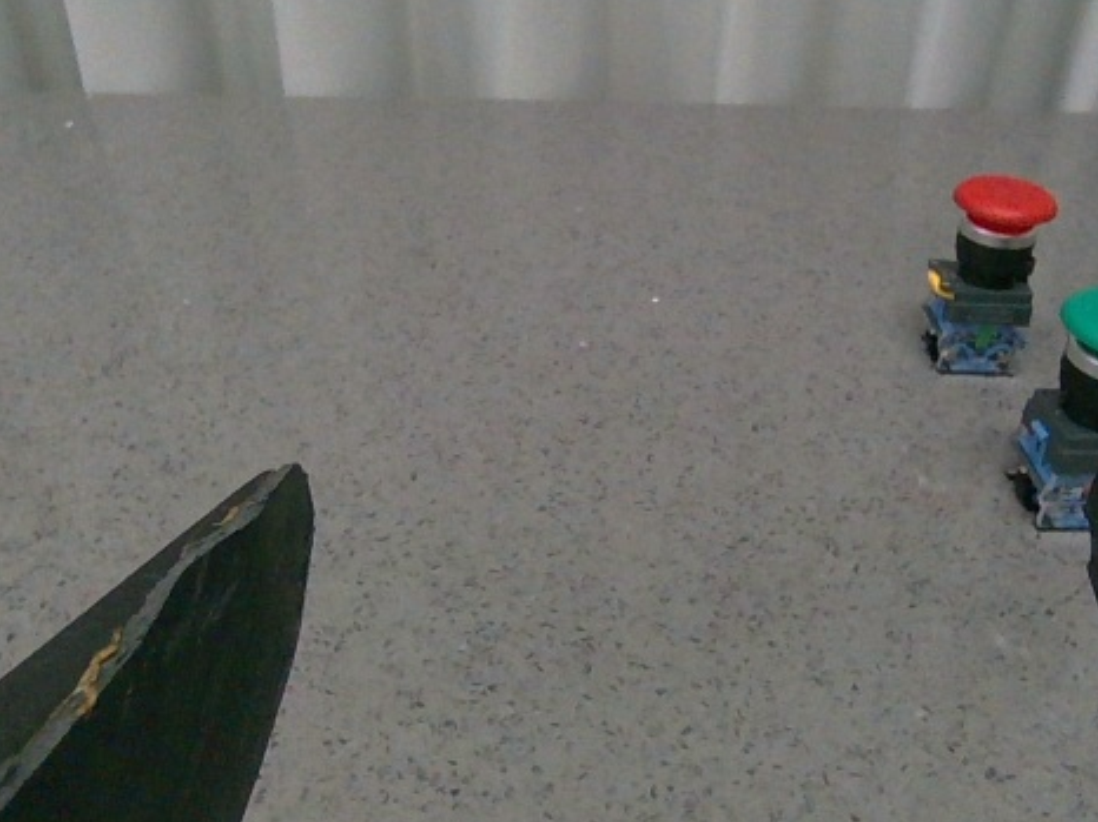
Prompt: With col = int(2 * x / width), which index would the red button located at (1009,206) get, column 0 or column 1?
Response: Column 1.

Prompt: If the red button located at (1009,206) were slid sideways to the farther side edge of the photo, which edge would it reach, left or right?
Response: Left.

